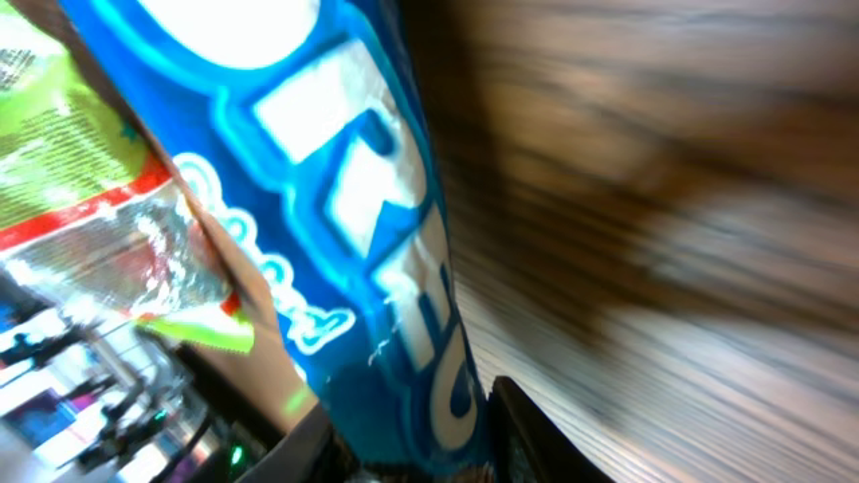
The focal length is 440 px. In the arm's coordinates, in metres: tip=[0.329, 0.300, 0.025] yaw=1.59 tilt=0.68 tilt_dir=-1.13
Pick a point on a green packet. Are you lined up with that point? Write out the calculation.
Green packet: at (109, 250)
Where the gripper would land if lowered vertically: (493, 315)
Error right in the image ≈ -0.184 m
Error up in the image ≈ -0.047 m (as if seen from straight overhead; perspective puts the point's pixel above the landing spot)
Image right, in the arm's axes = (cos(yaw), sin(yaw)) = (cos(1.59), sin(1.59)) = (-0.019, 1.000)
Image up, in the arm's axes = (-sin(yaw), cos(yaw)) = (-1.000, -0.019)
Move = error right × image right + error up × image up = -0.184 × (-0.019, 1.000) + (-0.047) × (-1.000, -0.019) = (0.050, -0.183) m
New position = tip + move = (0.329, 0.300) + (0.050, -0.183) = (0.379, 0.117) m
Length of the move = √(0.050² + (-0.183)²) = 0.190 m
Lined up (within 0.02 m)? 0.190 ≥ 0.02, so no
